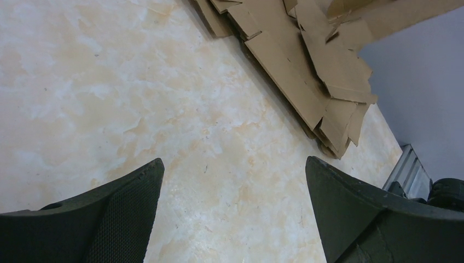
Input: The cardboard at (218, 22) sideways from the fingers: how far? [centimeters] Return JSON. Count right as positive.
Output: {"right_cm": -2.9}
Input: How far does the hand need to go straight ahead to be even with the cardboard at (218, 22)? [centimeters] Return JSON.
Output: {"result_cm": 29.0}
